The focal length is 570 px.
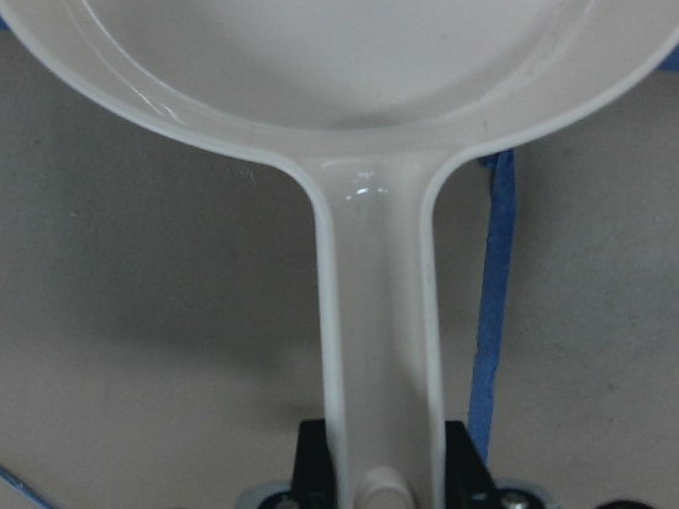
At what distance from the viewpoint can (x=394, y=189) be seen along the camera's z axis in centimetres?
15.2

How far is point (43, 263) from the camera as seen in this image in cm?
21.9

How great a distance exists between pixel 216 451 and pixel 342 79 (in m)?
0.15

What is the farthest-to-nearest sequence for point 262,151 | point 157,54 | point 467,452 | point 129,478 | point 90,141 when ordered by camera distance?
point 129,478 → point 90,141 → point 157,54 → point 262,151 → point 467,452

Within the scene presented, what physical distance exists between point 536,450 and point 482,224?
9.9 cm

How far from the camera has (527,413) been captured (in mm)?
237

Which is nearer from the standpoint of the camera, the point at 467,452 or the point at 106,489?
the point at 467,452

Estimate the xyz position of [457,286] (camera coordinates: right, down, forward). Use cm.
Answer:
(4.7, 1.2, 22.7)

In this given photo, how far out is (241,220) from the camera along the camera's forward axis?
0.22 m

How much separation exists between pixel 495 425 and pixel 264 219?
0.13 metres

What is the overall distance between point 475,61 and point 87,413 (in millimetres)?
202

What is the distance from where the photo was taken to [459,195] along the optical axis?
22.2cm

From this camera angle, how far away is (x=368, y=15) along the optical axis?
204mm

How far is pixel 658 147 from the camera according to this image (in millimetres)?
222

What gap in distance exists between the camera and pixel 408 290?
14.9 cm

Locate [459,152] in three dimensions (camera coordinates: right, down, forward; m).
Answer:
(0.033, -0.028, 0.156)

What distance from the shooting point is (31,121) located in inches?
8.28

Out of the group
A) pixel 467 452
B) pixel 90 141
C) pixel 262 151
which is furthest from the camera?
pixel 90 141

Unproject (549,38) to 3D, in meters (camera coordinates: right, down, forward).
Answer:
(0.073, -0.075, 0.199)

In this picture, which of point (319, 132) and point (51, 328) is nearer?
point (319, 132)

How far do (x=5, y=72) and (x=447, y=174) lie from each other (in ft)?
0.55

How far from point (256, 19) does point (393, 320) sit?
0.391 ft
